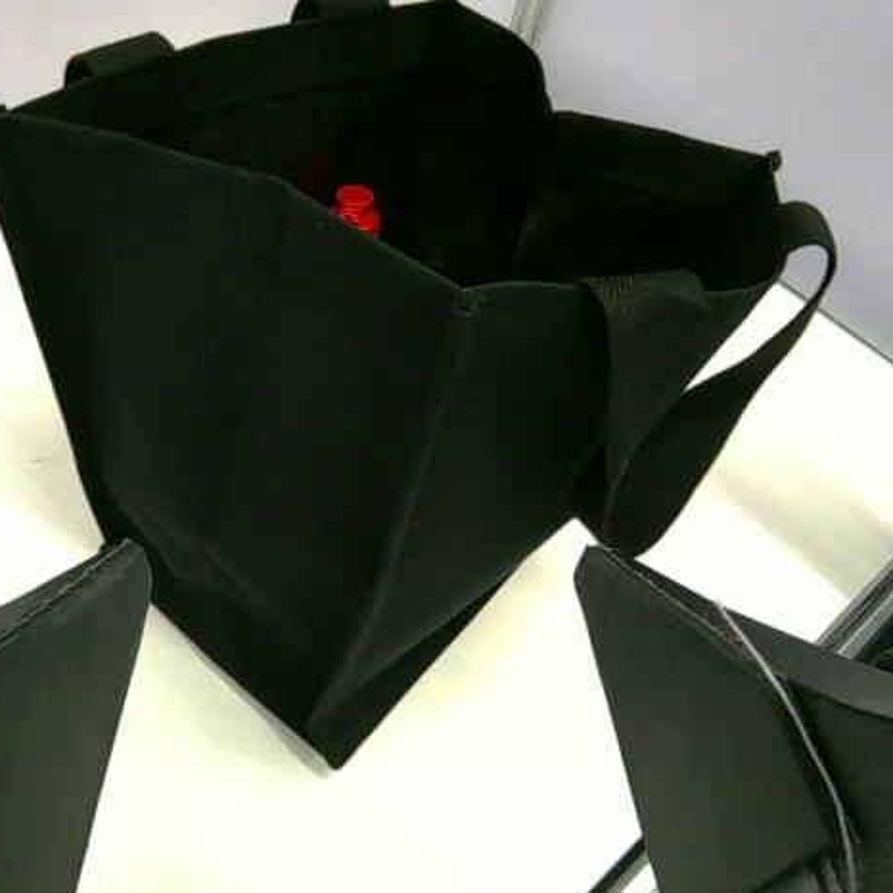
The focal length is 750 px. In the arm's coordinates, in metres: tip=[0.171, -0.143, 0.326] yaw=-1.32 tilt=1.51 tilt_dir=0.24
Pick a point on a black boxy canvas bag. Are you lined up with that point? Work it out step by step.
Black boxy canvas bag: at (338, 422)
Spot straight below the gripper: (296, 847)
Gap right in the picture ≈ -0.003 m
Gap up in the picture ≈ 0.103 m
Picture right, in the arm's axes = (cos(yaw), sin(yaw)) = (cos(-1.32), sin(-1.32)) = (0.248, -0.969)
Picture up, in the arm's axes = (-sin(yaw), cos(yaw)) = (0.969, 0.248)
Move = gap right * picture right + gap up * picture up = -0.003 * (0.248, -0.969) + 0.103 * (0.969, 0.248) = (0.099, 0.028) m
Target = tip + move = (0.171, -0.143) + (0.099, 0.028) = (0.270, -0.115) m
Length of the move = sqrt(0.099^2 + 0.028^2) = 0.103 m
Lined up (within 0.02 m)? 0.103 >= 0.02, so no
